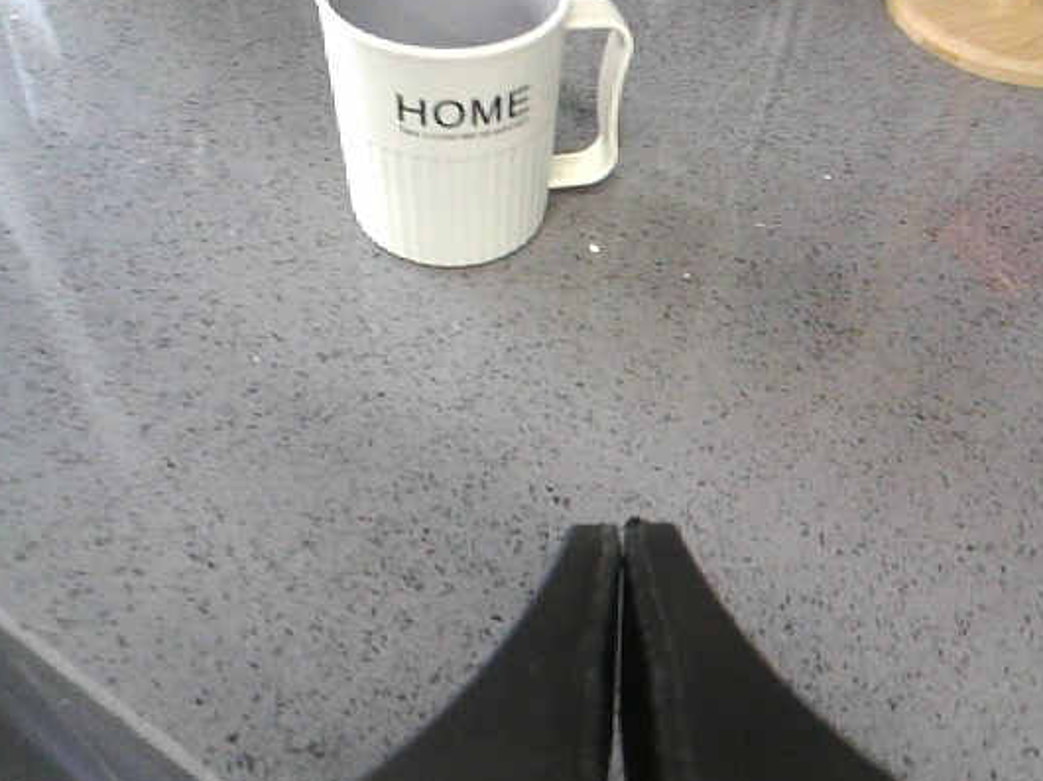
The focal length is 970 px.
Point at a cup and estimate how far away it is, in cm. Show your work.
Position in the image: (447, 20)
Edges: (337, 114), (625, 61)
Apparent size = sqrt((625 - 337)^2 + (114 - 61)^2) = 293 px
True size: about 10.8 cm
Distance = focal length * true size / apparent size = 970 * 10.8 / 293 = 35.8 cm
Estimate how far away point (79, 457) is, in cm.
30.5
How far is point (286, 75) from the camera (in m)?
0.431
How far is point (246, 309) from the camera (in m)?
0.348
